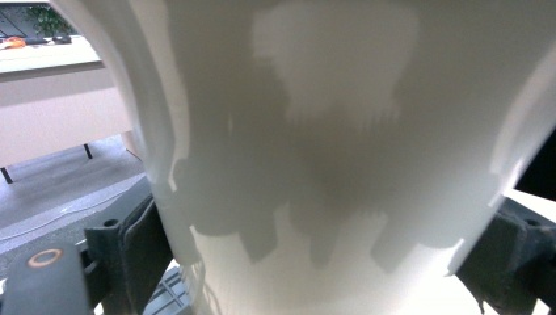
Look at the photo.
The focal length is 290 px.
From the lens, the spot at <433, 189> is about five centimetres away.
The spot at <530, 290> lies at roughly seven centimetres from the camera.
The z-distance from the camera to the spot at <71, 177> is one hundred seventy-three centimetres.
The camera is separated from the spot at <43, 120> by one hundred twenty-two centimetres.
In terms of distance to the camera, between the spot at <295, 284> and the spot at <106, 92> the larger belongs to the spot at <106, 92>.
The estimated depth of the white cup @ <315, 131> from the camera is four centimetres.
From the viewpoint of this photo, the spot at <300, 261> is six centimetres away.
